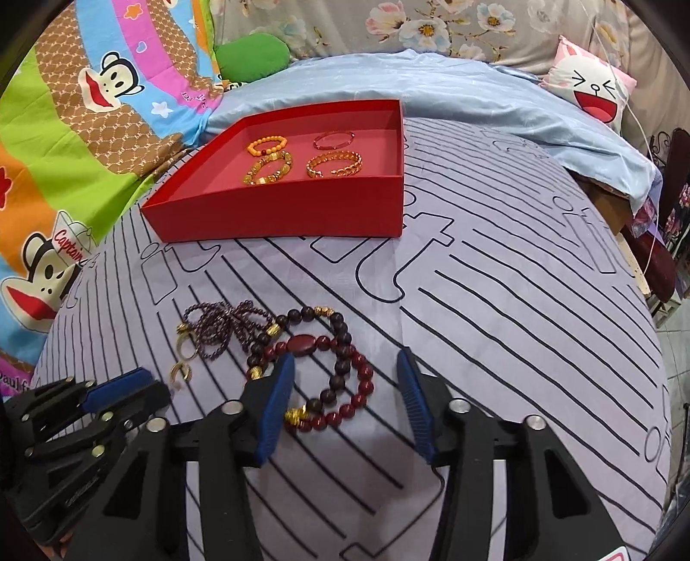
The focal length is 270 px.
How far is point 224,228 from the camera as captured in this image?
0.665 feet

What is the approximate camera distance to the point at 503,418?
0.349 feet

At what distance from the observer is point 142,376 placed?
0.443ft

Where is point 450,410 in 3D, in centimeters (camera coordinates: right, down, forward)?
(3.2, 3.7, 7.3)

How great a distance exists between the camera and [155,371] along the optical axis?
14.7 cm

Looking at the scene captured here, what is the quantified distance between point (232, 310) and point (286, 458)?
9.9 centimetres

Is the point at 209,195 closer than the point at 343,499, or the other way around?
the point at 343,499

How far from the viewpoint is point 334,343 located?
0.143 meters

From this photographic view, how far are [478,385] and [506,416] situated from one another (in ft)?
0.078

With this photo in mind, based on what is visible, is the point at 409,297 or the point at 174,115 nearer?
the point at 409,297

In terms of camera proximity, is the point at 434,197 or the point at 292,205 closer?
the point at 292,205

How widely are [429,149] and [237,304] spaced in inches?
10.56

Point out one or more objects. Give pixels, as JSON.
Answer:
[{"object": "red bead bracelet", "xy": [341, 380]}]

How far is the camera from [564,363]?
114 mm

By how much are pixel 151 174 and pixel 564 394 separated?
0.636m

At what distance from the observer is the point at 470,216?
19.5 centimetres

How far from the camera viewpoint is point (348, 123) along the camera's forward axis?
0.324 m

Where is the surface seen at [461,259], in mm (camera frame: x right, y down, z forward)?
(79, -22, 170)
